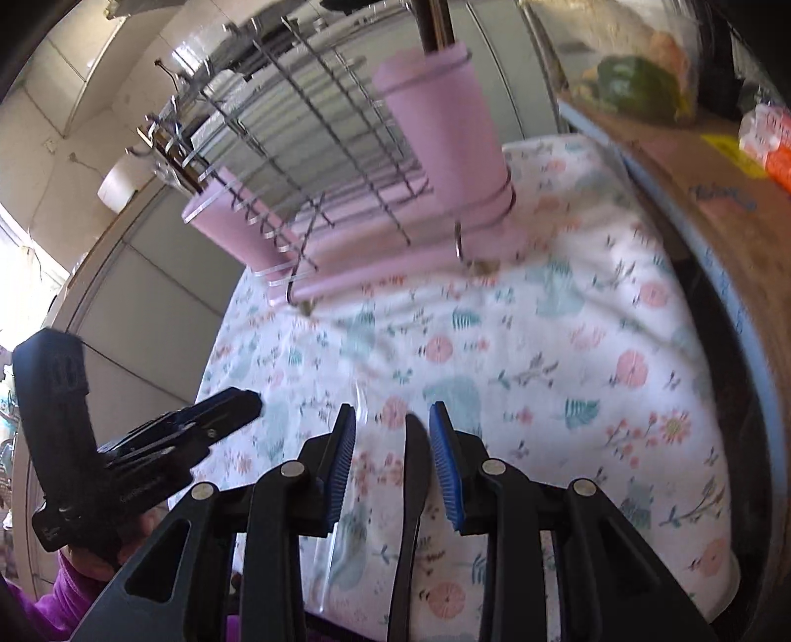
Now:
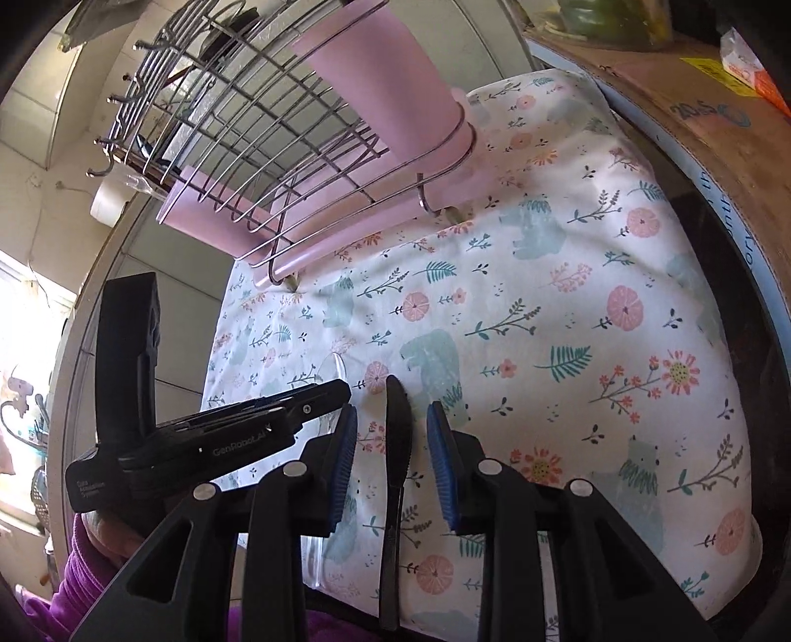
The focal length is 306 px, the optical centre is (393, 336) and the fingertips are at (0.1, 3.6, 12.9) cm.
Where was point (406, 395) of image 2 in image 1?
[425, 433]
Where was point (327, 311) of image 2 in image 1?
[345, 342]
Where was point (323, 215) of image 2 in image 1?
[352, 246]
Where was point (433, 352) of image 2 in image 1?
[456, 395]
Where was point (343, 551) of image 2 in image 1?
[351, 578]
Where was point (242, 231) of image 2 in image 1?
[267, 246]
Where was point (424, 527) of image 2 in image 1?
[437, 557]
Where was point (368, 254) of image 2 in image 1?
[392, 291]
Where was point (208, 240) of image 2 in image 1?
[231, 249]
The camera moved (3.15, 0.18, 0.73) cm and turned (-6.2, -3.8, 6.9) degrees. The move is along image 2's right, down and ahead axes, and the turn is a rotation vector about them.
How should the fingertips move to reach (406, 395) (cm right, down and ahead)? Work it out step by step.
In image 1: (425, 433)
Lens distortion: small
With the camera's turn undone = (425, 433) rotated by (6.2, 3.8, -6.9) degrees = (454, 393)
Parallax in x = 454 - 406 = 48 px
Pixels from centre = 454 - 393 = 61 px
Depth = (focal length * move right - pixels from centre * move ahead) / parallax = (306 * 3.15 - 61 * 0.73) / 48 = (963.9 - 44.53) / 48 = 919.37 / 48 = 19.2 cm
Right of the camera = (x - centre x) * depth / focal length = (406 - 393) * 19.2 / 306 = 0.8 cm
Down from the camera = (y - centre y) * depth / focal length = (395 - 336) * 19.2 / 306 = 3.7 cm
Offset = (right, down, depth) - fingertips = (0.8, 3.7, 19.2) - (0.1, 3.6, 12.9) = (0.7, 0.1, 6.3) cm
If I closed now, would that point be between the fingertips? no
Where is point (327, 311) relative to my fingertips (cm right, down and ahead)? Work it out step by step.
In image 1: (345, 342)
Lens distortion: small
With the camera's turn undone = (345, 342) rotated by (6.2, 3.8, -6.9) degrees = (365, 313)
Parallax in x = 365 - 327 = 38 px
Pixels from centre = 365 - 393 = -28 px
Depth = (focal length * move right - pixels from centre * move ahead) / parallax = (306 * 3.15 - (-28) * 0.73) / 38 = (963.9 - (-20.44)) / 38 = 984.34 / 38 = 25.9 cm
Right of the camera = (x - centre x) * depth / focal length = (327 - 393) * 25.9 / 306 = -5.6 cm
Down from the camera = (y - centre y) * depth / focal length = (311 - 336) * 25.9 / 306 = -2.1 cm
Offset = (right, down, depth) - fingertips = (-5.6, -2.1, 25.9) - (0.1, 3.6, 12.9) = (-5.7, -5.7, 13.0) cm
If I closed now, would that point be between the fingertips? no
